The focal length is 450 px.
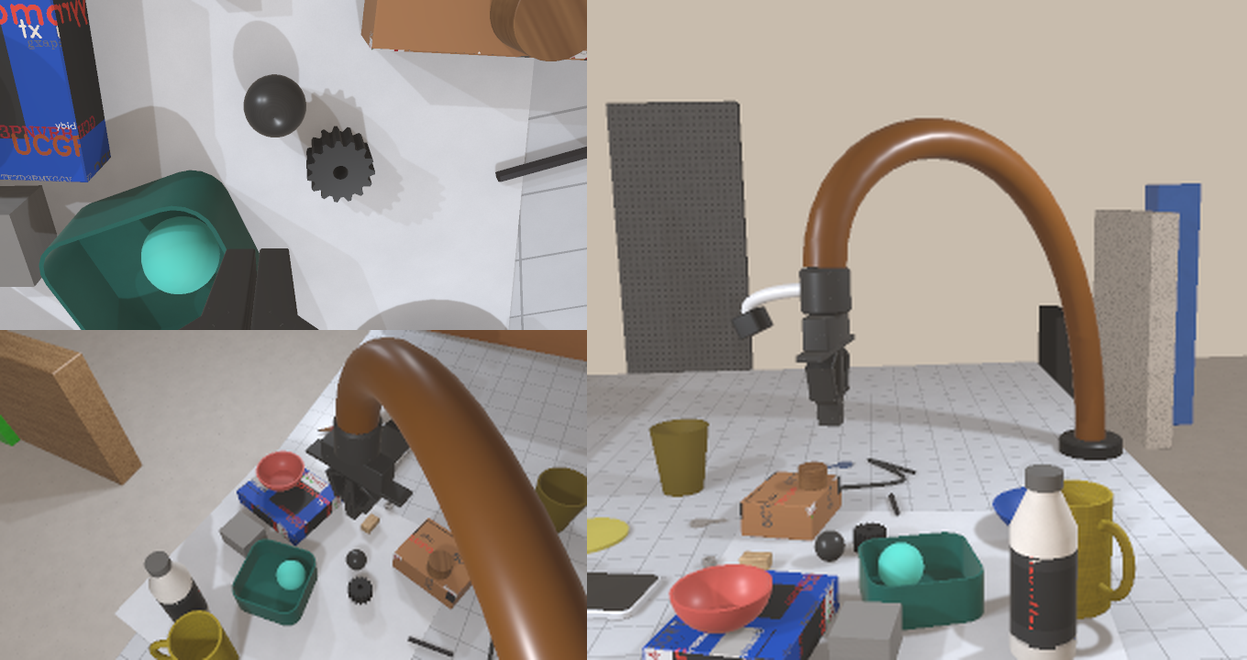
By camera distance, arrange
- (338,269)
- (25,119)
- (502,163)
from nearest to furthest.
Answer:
(25,119)
(502,163)
(338,269)

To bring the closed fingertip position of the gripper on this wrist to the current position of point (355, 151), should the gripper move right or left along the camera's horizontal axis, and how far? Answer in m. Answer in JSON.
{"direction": "right", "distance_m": 0.039}

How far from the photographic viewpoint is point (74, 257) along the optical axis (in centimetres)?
26.8

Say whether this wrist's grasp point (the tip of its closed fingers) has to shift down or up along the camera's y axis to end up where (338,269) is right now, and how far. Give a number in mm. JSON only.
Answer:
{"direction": "down", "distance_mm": 36}

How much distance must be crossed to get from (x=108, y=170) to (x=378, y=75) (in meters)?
0.16

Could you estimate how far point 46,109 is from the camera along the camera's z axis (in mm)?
209

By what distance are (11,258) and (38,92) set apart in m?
0.10

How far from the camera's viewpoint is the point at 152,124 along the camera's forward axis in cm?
24.6

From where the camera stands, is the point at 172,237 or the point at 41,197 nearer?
the point at 172,237

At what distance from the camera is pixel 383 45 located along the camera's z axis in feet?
0.61

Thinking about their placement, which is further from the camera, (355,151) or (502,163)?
(502,163)

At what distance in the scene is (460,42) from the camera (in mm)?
185

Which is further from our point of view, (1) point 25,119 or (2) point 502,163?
(2) point 502,163

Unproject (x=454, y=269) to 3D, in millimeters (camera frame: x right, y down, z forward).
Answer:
(102, 66, 284)

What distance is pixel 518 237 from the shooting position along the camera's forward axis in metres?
0.27

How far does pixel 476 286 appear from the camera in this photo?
28.9 centimetres

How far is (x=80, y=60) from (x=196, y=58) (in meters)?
0.05

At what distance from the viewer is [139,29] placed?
0.22m

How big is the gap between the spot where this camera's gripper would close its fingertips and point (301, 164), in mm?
147

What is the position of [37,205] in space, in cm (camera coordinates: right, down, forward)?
(-14.7, 2.3, 25.8)

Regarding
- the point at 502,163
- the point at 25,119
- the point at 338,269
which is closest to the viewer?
the point at 25,119

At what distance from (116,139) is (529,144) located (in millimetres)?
228

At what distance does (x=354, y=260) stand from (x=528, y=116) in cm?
12.9

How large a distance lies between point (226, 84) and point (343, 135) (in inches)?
2.64

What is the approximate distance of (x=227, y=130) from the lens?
24.6cm

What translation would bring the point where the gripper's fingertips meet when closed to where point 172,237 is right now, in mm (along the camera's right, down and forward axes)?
(-55, 8, 125)

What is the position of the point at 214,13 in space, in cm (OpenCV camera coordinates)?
(-3.9, -7.4, 22.0)
